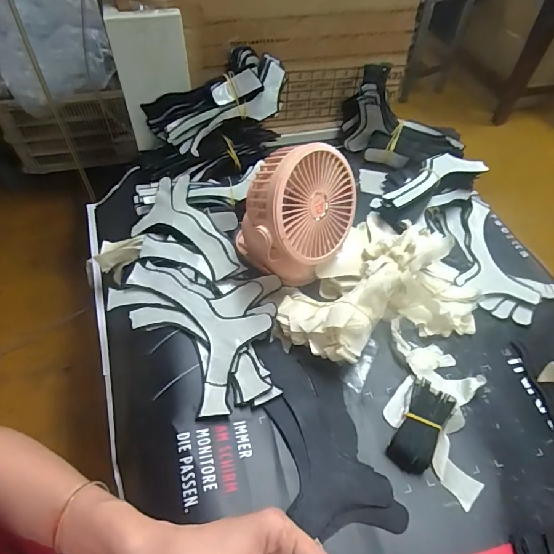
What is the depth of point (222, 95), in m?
0.570
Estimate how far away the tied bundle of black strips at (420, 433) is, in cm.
40.4
